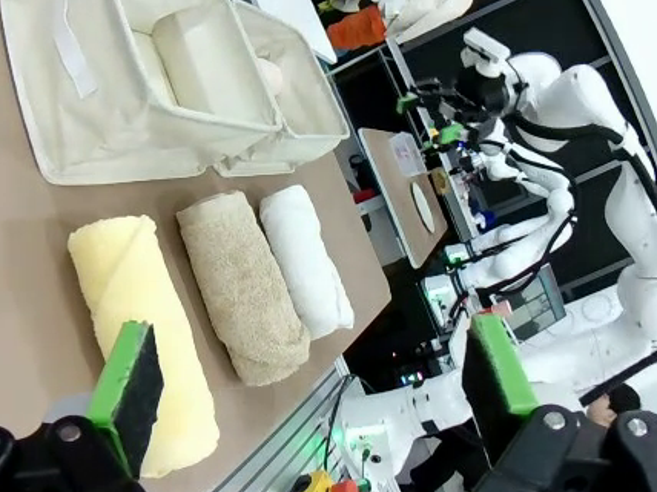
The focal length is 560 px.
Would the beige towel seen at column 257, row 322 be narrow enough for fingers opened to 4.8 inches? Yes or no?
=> Yes.
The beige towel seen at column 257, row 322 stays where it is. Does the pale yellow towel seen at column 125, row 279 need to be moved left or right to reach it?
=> Right.
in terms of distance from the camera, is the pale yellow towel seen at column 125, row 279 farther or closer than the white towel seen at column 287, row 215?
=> Closer.
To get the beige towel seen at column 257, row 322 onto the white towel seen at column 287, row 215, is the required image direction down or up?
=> Up.
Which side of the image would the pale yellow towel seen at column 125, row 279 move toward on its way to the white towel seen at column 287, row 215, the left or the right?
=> Right.
